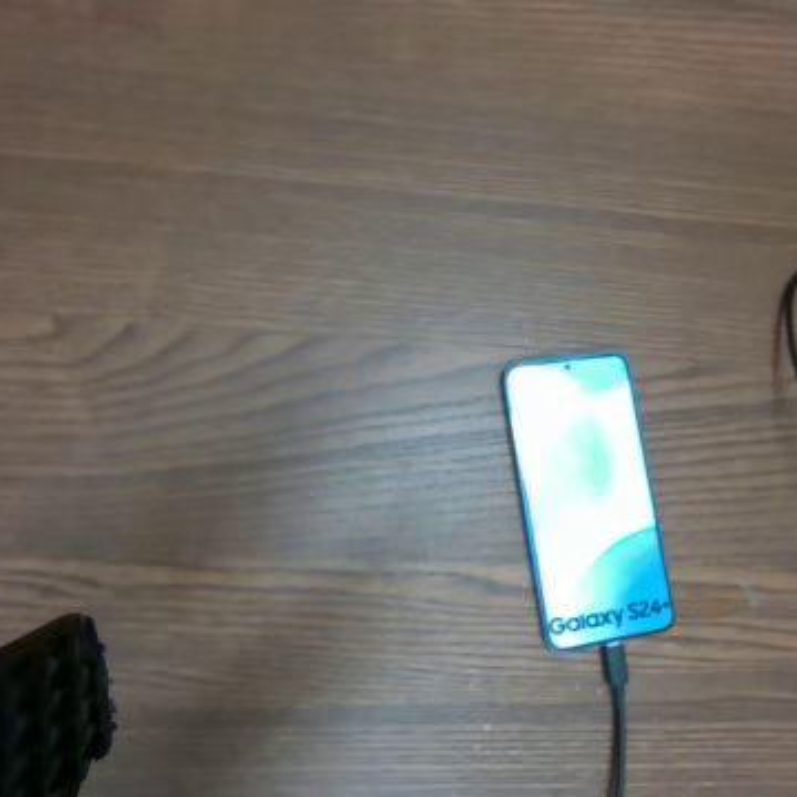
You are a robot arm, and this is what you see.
How long is the phone (mm)? Leave out the unit. Answer: 157
Judging by the image, how wide do you think the phone is (mm)? Leave out the unit. Answer: 75
how far away is the phone from the camera in this shot
(Unit: mm) Leave out the unit. Answer: 403
